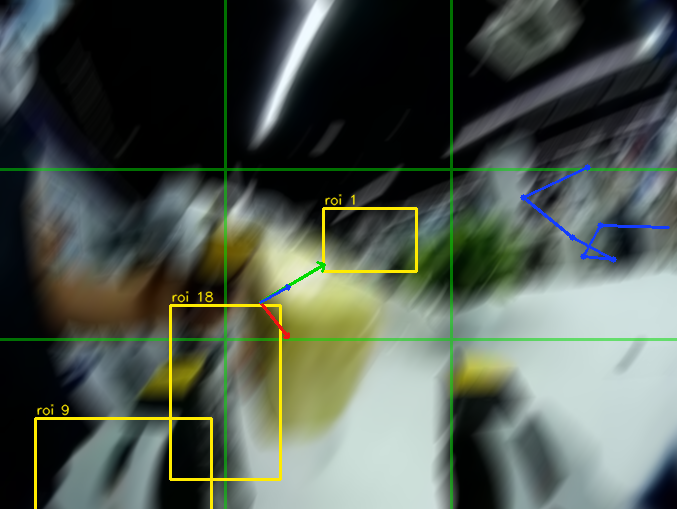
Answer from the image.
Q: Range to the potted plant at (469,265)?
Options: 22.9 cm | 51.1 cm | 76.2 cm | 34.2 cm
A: 51.1 cm
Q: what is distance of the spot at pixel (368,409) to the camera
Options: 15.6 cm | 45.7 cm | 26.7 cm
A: 45.7 cm
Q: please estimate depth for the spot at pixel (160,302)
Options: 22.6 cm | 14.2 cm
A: 22.6 cm
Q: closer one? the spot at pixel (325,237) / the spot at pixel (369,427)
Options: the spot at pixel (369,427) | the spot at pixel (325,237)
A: the spot at pixel (369,427)
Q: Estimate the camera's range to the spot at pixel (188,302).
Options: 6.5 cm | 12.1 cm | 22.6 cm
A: 22.6 cm
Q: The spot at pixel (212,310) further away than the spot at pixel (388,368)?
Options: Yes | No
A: No
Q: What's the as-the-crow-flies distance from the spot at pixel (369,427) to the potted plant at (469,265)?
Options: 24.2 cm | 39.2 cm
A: 39.2 cm
